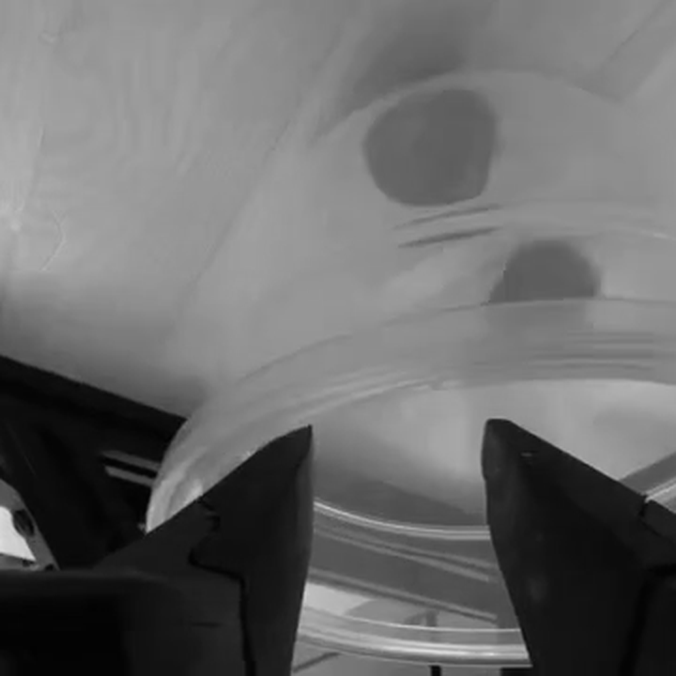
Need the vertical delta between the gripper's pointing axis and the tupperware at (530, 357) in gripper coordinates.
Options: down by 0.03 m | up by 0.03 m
up by 0.03 m
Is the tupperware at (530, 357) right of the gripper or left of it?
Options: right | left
right
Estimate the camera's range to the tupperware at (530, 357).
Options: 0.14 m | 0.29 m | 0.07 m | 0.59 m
0.07 m
